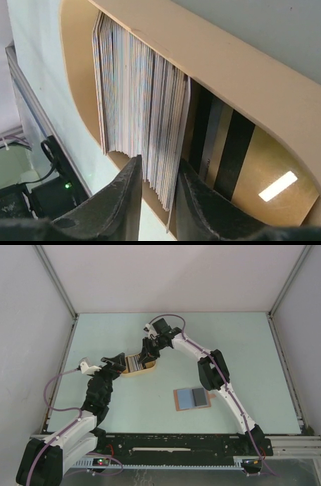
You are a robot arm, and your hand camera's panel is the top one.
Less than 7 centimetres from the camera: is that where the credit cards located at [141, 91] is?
no
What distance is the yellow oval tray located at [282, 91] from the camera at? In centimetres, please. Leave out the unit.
10.0
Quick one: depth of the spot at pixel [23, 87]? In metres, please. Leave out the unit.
0.590
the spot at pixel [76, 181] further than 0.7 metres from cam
no
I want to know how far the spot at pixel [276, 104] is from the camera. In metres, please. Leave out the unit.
0.093
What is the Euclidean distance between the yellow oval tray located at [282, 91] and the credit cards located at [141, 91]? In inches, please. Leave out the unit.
2.7
